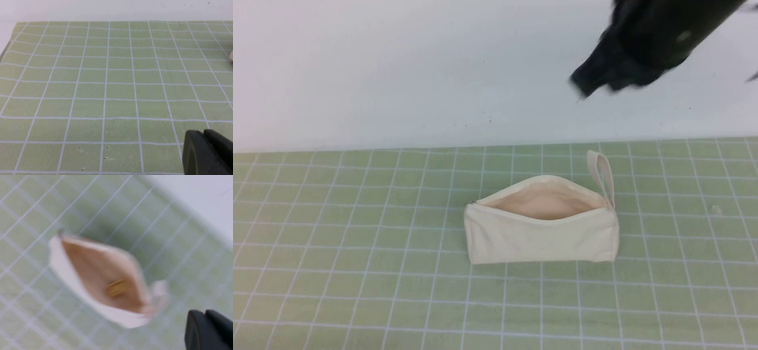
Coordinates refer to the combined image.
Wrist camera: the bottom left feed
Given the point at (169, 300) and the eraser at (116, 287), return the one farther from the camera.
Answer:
The point at (169, 300).
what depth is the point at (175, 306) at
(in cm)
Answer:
44.2 centimetres.
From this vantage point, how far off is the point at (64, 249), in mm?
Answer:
329 millimetres.
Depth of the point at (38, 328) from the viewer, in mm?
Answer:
391 millimetres.
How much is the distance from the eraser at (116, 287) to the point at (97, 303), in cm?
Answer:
6.8 centimetres.
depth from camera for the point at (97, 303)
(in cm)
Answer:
31.8 centimetres.
